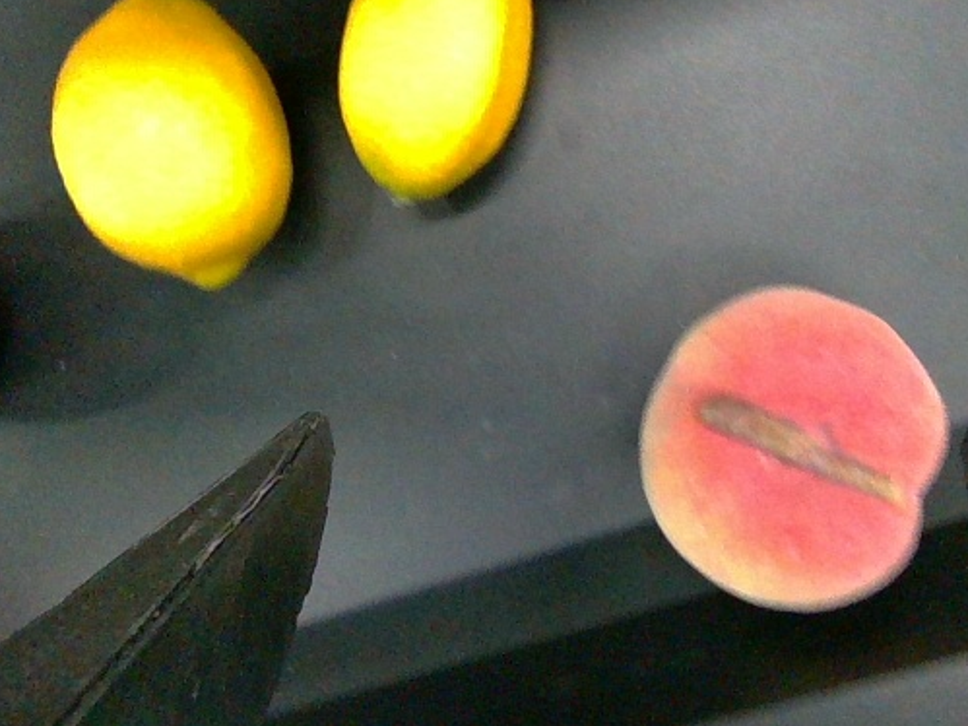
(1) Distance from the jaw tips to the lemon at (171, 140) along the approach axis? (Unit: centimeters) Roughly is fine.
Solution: approximately 14 cm
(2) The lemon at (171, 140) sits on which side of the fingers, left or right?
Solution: left
